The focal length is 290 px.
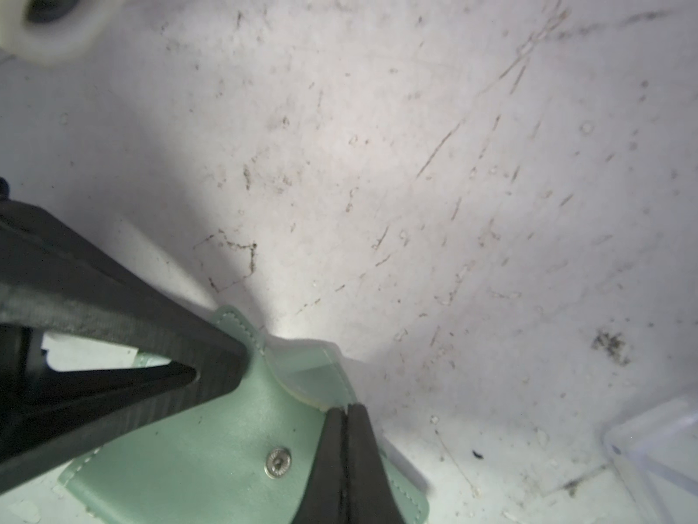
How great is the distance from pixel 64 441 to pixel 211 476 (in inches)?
1.77

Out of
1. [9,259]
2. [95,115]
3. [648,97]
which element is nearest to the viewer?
[9,259]

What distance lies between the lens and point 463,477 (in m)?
0.110

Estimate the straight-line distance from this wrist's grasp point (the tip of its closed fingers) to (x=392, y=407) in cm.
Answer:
2.2

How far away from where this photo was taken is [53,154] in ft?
0.375

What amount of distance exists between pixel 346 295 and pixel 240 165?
0.191 feet

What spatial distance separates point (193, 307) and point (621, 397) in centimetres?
15.4

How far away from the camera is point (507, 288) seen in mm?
100

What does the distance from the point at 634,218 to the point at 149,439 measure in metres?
0.173

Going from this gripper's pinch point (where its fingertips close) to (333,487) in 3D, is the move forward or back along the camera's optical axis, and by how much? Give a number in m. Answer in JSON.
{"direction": "back", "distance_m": 0.031}

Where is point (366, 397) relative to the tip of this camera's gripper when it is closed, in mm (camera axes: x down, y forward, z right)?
(-2, 14, 7)

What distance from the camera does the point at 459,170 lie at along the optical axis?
0.097 m

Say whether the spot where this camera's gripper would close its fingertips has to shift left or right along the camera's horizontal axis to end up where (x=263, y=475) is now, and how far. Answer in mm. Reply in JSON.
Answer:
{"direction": "left", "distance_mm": 29}

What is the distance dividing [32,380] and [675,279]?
19.8cm

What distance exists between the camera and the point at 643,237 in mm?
93

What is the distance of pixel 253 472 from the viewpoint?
0.341 ft

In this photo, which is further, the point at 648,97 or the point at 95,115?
the point at 95,115

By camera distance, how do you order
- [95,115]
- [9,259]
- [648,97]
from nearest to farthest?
[9,259] < [648,97] < [95,115]

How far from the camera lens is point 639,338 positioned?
0.318 feet

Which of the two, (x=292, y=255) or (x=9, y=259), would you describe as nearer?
(x=9, y=259)

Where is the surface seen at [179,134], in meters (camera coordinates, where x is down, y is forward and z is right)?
(-0.044, 0.107, -0.063)

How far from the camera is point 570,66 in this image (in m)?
0.090

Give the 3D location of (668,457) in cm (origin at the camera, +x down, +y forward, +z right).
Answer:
(6.0, 10.0, 10.6)

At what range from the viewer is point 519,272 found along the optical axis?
99 mm

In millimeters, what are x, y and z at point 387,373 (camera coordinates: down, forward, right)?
(38, 108, 14)

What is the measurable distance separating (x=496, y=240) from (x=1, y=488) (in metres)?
0.149
